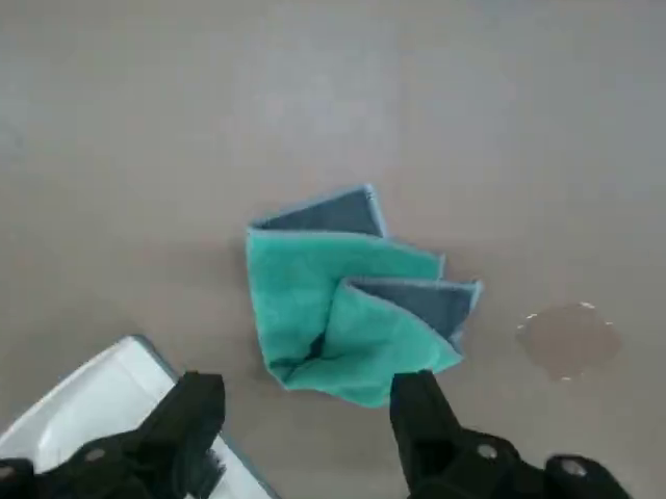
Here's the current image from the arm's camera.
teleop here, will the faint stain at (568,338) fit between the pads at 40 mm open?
No.
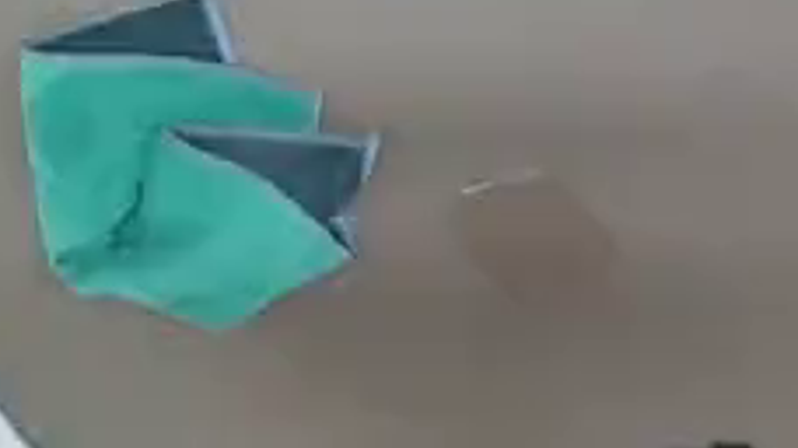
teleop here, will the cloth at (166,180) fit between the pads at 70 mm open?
No.
